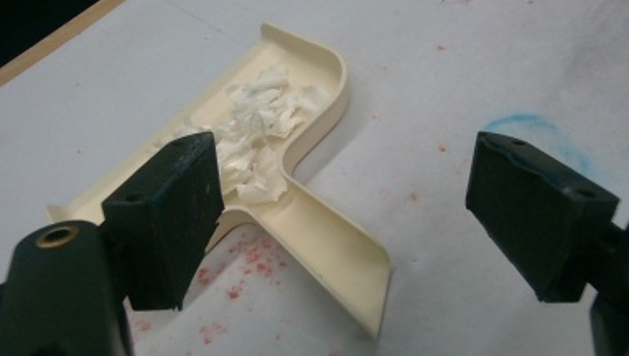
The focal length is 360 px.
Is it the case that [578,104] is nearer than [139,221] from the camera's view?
No

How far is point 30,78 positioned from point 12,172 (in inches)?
4.64

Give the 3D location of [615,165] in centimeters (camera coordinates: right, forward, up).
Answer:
(12.6, 14.4, 0.5)

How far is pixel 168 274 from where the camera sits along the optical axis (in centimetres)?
7.8

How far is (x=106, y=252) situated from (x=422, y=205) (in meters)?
0.13

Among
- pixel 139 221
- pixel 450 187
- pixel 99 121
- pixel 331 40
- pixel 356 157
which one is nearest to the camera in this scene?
pixel 139 221

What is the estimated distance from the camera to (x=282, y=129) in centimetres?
20.5

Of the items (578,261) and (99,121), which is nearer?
(578,261)

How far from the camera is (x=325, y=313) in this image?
0.15 meters

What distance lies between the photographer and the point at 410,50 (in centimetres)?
21.3

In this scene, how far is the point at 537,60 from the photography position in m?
0.18

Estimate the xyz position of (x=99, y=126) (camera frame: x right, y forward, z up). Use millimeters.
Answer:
(-156, 264, 38)

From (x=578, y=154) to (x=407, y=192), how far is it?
7.5cm

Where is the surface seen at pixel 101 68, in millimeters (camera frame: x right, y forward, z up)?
(-181, 308, 93)

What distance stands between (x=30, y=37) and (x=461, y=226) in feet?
6.03

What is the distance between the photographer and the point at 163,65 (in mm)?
282

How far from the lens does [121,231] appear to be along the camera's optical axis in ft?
0.24

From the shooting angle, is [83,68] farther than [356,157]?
Yes

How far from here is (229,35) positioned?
0.913 feet

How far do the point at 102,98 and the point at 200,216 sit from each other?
242 mm

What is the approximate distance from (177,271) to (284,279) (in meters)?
0.09

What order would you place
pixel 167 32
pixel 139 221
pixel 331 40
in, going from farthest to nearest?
pixel 167 32
pixel 331 40
pixel 139 221

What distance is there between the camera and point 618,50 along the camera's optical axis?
0.17 metres
